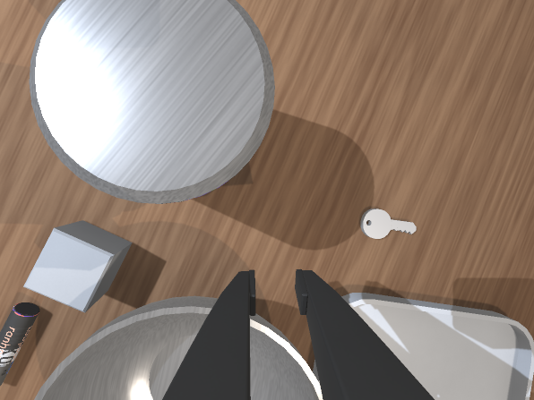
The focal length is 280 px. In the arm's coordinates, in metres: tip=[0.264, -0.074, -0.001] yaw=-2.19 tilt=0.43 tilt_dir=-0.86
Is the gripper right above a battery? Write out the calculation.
Battery: at (6, 346)
Going straight down, the gripper lands at: (251, 239)
Gap right in the image ≈ -0.149 m
Gap up in the image ≈ -0.056 m
Image right, in the arm's axes = (cos(yaw), sin(yaw)) = (cos(-2.19), sin(-2.19)) = (-0.580, -0.814)
Image up, in the arm's axes = (-sin(yaw), cos(yaw)) = (0.814, -0.580)
Move = gap right × image right + gap up × image up = -0.149 × (-0.580, -0.814) + (-0.056) × (0.814, -0.580) = (0.041, 0.154) m
Goal = tip + move = (0.264, -0.074) + (0.041, 0.154) = (0.305, 0.080) m
Distance to move = √(0.041² + 0.154²) = 0.159 m
Lined up (within 0.02 m)? 0.159 ≥ 0.02, so no
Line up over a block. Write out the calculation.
Block: at (78, 264)
Going straight down, the gripper lands at: (251, 239)
Gap right in the image ≈ -0.099 m
Gap up in the image ≈ -0.003 m
Image right, in the arm's axes = (cos(yaw), sin(yaw)) = (cos(-2.19), sin(-2.19)) = (-0.580, -0.814)
Image up, in the arm's axes = (-sin(yaw), cos(yaw)) = (0.814, -0.580)
Move = gap right × image right + gap up × image up = -0.099 × (-0.580, -0.814) + (-0.003) × (0.814, -0.580) = (0.055, 0.082) m
Goal = tip + move = (0.264, -0.074) + (0.055, 0.082) = (0.319, 0.008) m
Distance to move = √(0.055² + 0.082²) = 0.099 m
Lined up to begin with (within 0.02 m)? 0.099 ≥ 0.02, so no
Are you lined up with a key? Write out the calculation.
Key: at (383, 224)
Going straight down, the gripper lands at: (251, 239)
Gap right in the image ≈ 0.095 m
Gap up in the image ≈ 0.009 m
Image right, in the arm's axes = (cos(yaw), sin(yaw)) = (cos(-2.19), sin(-2.19)) = (-0.580, -0.814)
Image up, in the arm's axes = (-sin(yaw), cos(yaw)) = (0.814, -0.580)
Move = gap right × image right + gap up × image up = 0.095 × (-0.580, -0.814) + 0.009 × (0.814, -0.580) = (-0.048, -0.083) m
Goal = tip + move = (0.264, -0.074) + (-0.048, -0.083) = (0.216, -0.157) m
Distance to move = √((-0.048)² + (-0.083)²) = 0.096 m
Lined up (within 0.02 m)? 0.096 ≥ 0.02, so no
